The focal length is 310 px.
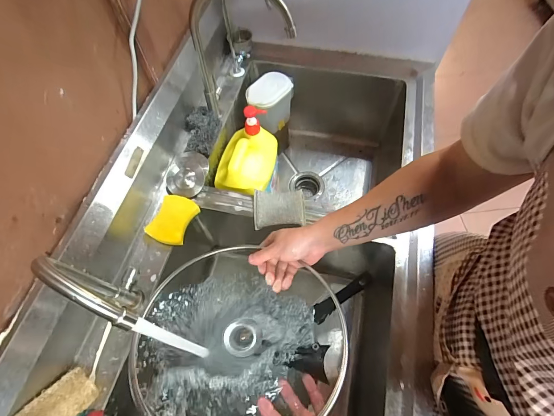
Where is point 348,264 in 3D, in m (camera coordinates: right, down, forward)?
(0.199, 0.157, 0.860)

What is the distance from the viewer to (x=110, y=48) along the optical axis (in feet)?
1.854

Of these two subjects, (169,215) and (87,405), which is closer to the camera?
(87,405)

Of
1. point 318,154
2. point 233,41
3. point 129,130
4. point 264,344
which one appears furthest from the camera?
point 318,154

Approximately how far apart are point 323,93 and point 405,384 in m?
0.839

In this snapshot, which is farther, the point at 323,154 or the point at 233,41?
the point at 323,154

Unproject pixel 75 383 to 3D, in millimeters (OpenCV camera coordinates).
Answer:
(-324, 283, 498)

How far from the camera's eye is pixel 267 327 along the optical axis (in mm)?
485

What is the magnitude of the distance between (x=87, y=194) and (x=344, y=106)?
2.826ft

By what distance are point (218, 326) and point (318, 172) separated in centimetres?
66.4

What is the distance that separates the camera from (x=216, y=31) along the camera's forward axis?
0.848m

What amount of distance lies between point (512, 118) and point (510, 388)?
25.8cm

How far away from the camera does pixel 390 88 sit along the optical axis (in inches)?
39.90

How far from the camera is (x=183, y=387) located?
16.21 inches

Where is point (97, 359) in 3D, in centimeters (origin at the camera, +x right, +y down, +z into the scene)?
(-32.0, 27.1, 55.1)

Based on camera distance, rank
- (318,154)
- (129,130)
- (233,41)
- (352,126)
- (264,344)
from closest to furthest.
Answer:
(264,344) < (129,130) < (233,41) < (318,154) < (352,126)

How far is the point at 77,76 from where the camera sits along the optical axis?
1.691ft

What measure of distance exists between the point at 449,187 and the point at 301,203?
11.67 inches

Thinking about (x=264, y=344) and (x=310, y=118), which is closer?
(x=264, y=344)

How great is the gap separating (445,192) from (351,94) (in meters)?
0.728

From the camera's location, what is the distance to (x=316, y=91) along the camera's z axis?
0.996m

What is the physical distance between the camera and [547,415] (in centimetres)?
24.6

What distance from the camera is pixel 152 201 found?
68.0 cm
